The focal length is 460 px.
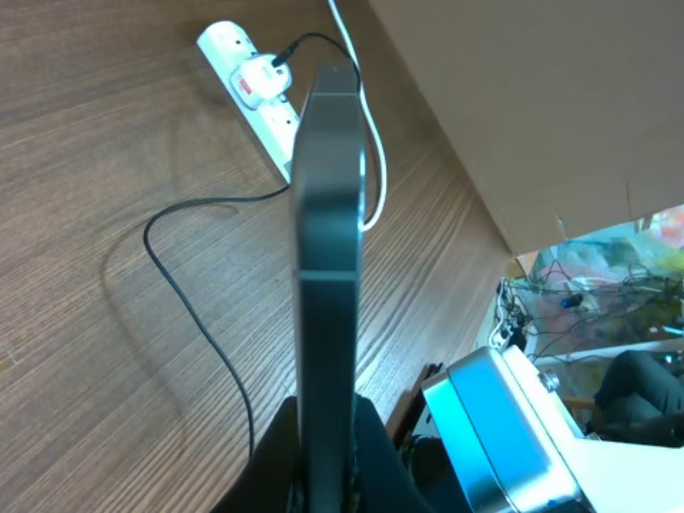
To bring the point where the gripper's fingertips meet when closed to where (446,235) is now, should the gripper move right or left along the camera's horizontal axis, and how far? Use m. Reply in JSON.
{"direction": "right", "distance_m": 0.180}

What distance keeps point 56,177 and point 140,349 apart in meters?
0.163

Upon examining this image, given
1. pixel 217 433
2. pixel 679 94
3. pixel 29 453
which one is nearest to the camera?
pixel 29 453

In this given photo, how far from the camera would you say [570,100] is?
2.459 ft

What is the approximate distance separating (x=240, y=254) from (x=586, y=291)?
2361 mm

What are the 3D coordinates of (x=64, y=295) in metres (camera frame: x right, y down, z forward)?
(-0.222, 0.031, 0.361)

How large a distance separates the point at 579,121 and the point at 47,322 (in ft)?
2.577

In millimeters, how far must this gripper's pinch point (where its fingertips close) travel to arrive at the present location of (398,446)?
527

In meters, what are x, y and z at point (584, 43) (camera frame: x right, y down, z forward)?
(0.365, -0.321, 0.700)

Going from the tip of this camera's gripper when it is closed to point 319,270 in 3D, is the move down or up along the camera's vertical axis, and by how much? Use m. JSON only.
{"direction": "up", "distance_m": 0.032}

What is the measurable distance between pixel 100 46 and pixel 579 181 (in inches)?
29.40

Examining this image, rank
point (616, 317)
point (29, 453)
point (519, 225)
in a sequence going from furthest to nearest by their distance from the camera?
point (616, 317) > point (519, 225) > point (29, 453)

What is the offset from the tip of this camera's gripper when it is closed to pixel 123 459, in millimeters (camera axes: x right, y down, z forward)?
(-170, 127, 264)

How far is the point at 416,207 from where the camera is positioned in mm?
746

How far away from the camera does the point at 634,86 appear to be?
69.7 cm

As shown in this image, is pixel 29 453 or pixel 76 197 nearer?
pixel 29 453

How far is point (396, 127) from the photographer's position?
77.2cm

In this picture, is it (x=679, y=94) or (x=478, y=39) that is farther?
(x=478, y=39)

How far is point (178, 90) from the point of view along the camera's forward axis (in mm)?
490

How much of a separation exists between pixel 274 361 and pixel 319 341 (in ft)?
1.430

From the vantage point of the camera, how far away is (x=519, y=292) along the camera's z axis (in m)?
2.583

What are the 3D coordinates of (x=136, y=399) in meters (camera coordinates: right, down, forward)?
(-0.172, 0.119, 0.378)

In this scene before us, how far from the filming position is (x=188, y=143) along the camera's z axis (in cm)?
48.1

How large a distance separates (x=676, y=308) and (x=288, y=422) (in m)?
2.380

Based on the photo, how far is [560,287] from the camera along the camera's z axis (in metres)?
2.472

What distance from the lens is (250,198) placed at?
518mm
